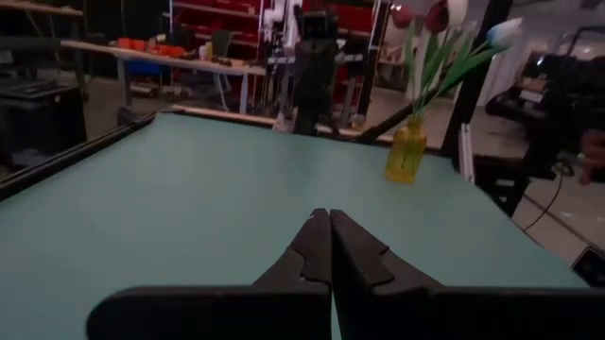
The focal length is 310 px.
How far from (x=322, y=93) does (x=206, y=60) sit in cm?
252.6

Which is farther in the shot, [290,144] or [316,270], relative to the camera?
[290,144]

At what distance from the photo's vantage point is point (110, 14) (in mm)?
3656

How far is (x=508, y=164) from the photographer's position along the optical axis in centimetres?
78.8

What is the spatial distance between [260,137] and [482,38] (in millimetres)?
533

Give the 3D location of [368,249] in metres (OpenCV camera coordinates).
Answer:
(0.015, 0.018, 0.074)

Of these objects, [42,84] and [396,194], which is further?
[42,84]

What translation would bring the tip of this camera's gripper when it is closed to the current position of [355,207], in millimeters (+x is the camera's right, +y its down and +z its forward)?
(72, 36, 382)

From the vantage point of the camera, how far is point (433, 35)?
0.463m

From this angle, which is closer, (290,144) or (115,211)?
(115,211)

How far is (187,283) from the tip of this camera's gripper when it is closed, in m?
0.252

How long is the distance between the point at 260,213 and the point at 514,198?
28.10 inches

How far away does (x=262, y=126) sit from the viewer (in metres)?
0.812

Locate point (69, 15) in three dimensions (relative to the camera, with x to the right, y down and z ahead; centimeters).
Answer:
(-255.3, -171.2, 328.8)

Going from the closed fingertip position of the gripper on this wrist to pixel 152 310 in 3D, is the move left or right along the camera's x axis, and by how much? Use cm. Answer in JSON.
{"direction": "left", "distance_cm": 2.8}

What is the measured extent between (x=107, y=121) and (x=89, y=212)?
341.7cm

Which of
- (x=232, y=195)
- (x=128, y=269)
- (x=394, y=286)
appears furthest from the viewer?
(x=232, y=195)

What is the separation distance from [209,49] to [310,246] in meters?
3.202

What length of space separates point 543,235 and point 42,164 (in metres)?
2.952

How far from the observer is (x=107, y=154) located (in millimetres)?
540

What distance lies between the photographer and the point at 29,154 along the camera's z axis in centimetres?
205.0

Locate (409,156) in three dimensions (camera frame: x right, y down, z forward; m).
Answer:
(0.210, -0.033, 0.609)

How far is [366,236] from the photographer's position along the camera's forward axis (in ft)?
0.271

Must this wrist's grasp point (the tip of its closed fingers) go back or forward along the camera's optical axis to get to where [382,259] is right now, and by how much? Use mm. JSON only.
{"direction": "back", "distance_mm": 41}

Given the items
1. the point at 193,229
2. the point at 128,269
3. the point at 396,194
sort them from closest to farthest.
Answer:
the point at 128,269 < the point at 193,229 < the point at 396,194

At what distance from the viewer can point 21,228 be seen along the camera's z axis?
344mm

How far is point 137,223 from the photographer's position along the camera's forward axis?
37.9cm
